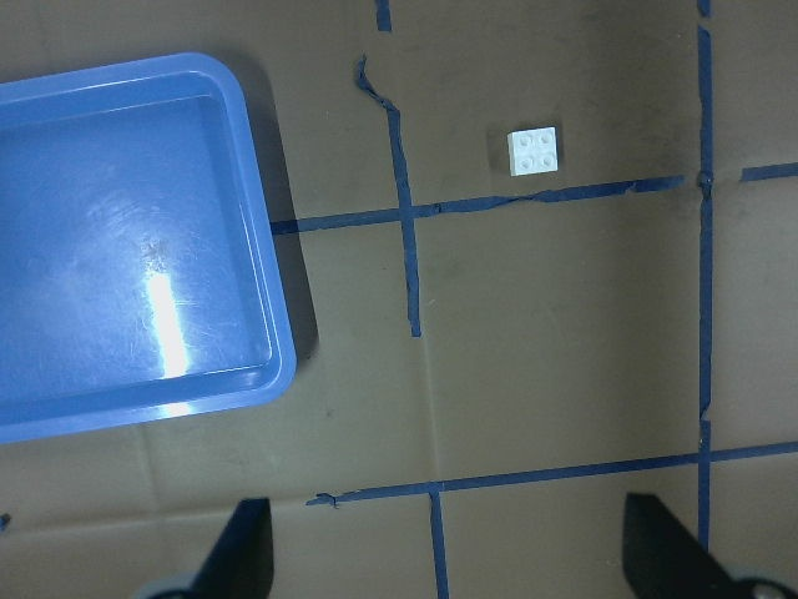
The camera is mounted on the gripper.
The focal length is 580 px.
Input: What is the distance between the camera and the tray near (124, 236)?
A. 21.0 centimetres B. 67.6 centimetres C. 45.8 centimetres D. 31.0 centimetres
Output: C
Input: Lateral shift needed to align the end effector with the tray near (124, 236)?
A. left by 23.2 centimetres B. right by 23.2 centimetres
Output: A
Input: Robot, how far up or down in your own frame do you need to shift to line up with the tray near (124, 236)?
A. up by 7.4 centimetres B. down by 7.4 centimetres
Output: A
